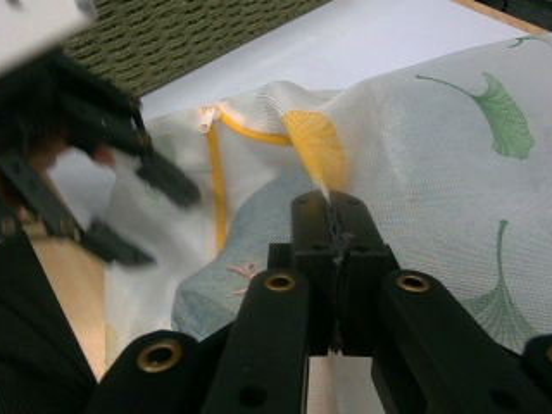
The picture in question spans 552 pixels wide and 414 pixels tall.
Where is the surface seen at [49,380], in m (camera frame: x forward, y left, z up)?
(0.313, 0.187, -0.143)

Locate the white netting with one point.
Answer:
(407, 171)

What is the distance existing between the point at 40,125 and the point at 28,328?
219mm

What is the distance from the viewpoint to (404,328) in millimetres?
62

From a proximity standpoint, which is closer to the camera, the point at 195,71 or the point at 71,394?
the point at 71,394

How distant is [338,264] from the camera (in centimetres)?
8.1

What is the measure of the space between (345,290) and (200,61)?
389mm

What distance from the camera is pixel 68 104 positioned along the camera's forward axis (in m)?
0.199

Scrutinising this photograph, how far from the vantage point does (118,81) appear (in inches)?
14.57

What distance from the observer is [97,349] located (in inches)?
10.59

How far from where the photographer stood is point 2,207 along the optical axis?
0.170 meters

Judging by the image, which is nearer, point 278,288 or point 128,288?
point 278,288

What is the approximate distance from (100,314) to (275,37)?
0.347m

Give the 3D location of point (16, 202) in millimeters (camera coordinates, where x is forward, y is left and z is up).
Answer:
(182, 124, 2)

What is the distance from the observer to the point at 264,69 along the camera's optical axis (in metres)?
0.407

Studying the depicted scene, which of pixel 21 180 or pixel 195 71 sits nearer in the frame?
pixel 21 180

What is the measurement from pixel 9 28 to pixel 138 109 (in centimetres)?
7.7

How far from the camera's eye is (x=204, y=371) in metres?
0.060
